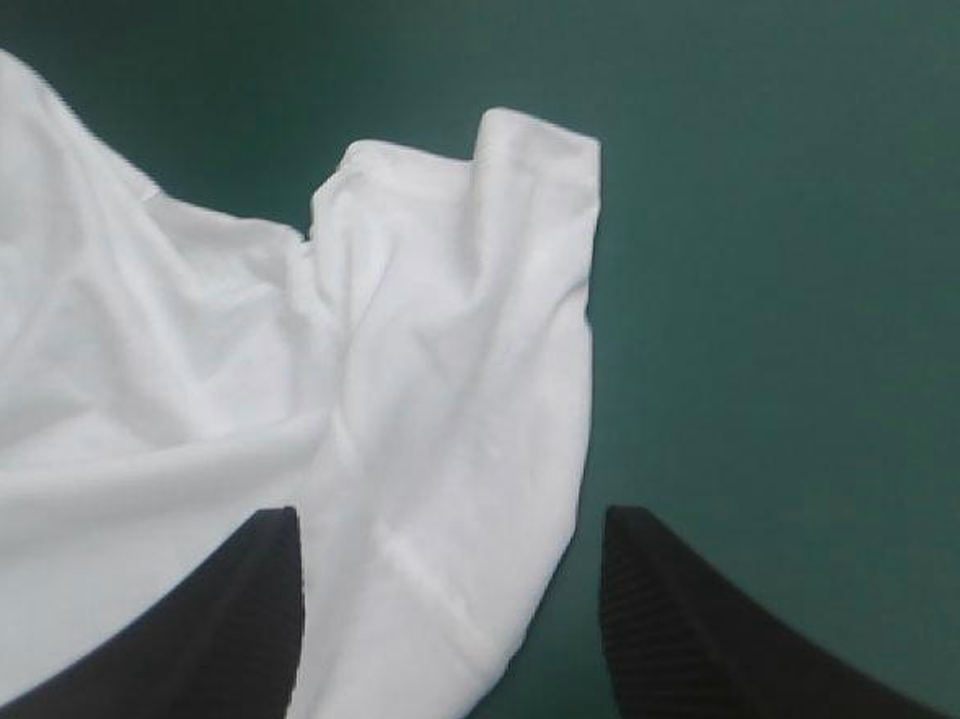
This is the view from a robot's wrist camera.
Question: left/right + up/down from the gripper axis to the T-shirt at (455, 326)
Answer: 0.2 in right, then 1.1 in down.

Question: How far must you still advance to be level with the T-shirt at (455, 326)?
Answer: ~7.6 in.

